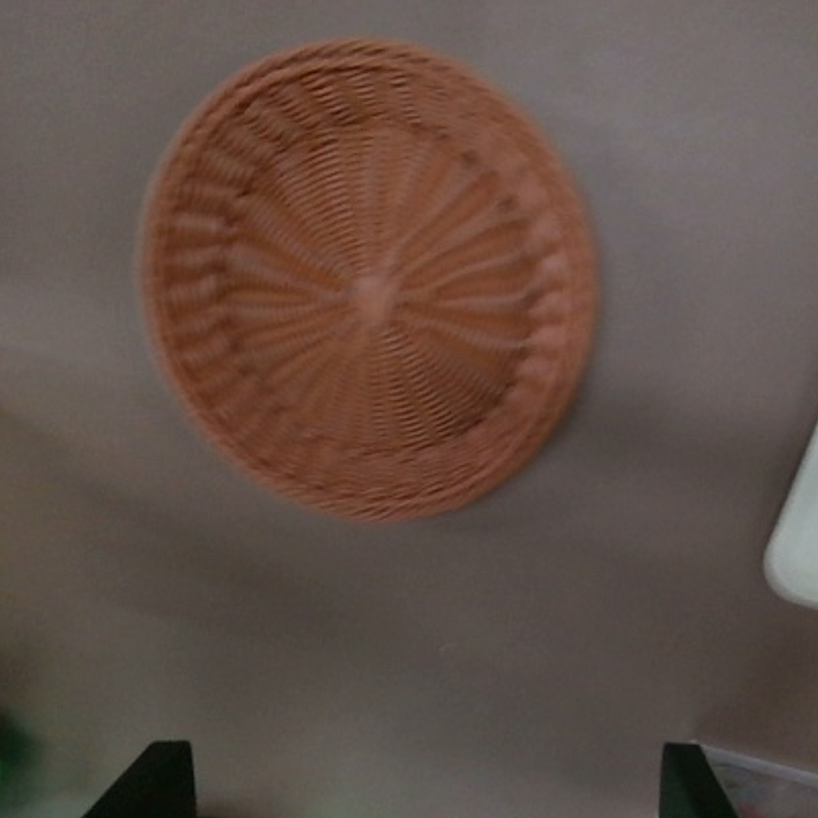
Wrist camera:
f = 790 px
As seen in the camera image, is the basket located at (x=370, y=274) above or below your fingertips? Above
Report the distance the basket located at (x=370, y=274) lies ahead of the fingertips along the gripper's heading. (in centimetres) 40.0 cm
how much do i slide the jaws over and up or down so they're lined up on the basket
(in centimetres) Left by 6.9 cm, then up by 14.1 cm
